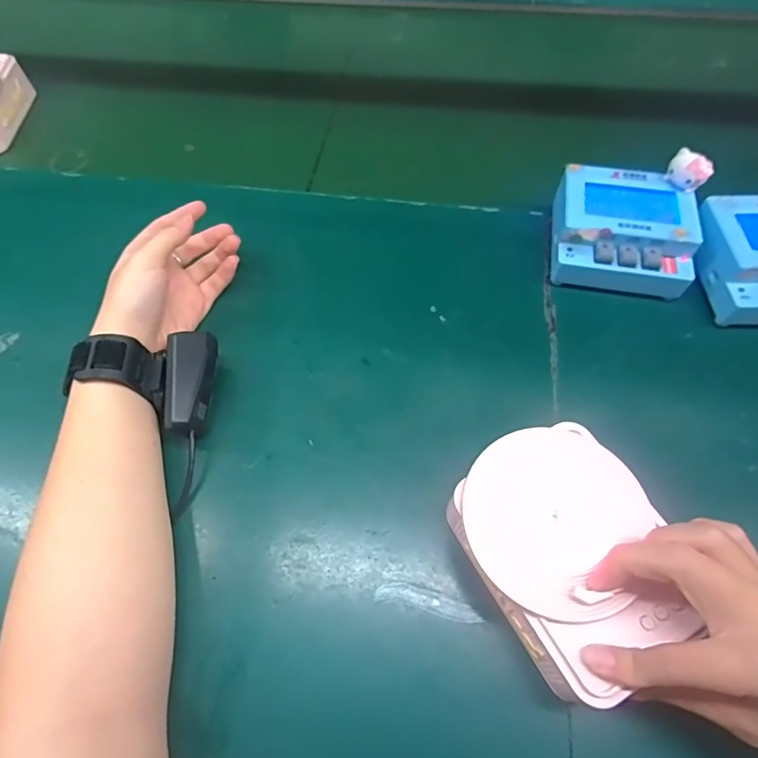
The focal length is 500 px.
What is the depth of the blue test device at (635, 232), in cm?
40.9
